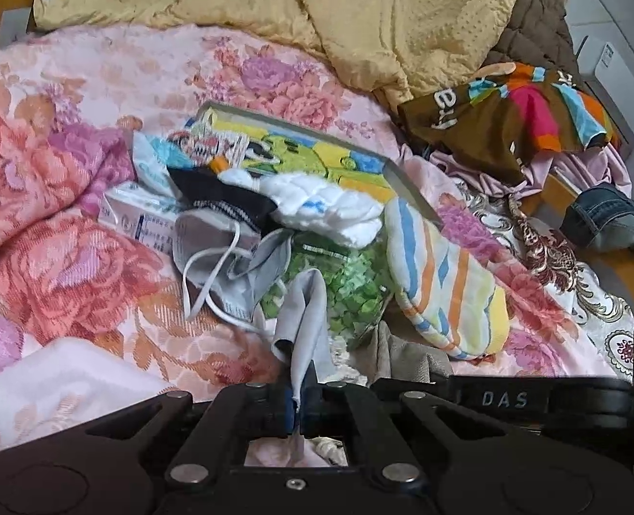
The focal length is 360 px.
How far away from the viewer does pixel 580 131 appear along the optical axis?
23.21 inches

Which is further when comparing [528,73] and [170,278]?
[528,73]

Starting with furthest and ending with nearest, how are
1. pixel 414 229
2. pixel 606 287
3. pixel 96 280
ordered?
pixel 606 287
pixel 414 229
pixel 96 280

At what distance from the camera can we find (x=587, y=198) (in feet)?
1.613

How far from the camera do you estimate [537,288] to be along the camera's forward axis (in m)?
0.428

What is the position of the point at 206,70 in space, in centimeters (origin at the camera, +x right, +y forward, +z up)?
(-19.9, 59.0, 35.3)

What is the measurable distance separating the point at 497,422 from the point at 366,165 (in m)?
0.597

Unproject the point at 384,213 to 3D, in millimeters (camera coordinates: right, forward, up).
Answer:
(61, 322, 40)

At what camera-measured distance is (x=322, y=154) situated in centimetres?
59.7

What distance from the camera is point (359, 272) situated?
0.925ft

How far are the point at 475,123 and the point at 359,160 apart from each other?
0.913 feet

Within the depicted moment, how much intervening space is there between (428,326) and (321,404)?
20.2 centimetres

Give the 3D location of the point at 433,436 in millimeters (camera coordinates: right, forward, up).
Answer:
(27, 71, -39)

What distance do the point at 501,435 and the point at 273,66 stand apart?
77.3 cm

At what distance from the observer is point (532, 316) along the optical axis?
0.394m

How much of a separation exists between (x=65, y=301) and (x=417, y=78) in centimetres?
85.4

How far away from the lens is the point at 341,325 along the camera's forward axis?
0.909 ft

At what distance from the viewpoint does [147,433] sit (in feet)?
0.220

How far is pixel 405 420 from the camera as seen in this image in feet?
0.282

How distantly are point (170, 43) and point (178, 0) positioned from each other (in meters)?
0.174

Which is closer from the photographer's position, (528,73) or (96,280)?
(96,280)

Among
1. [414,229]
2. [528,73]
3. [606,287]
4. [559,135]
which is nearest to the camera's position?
[414,229]

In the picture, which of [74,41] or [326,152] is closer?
[74,41]
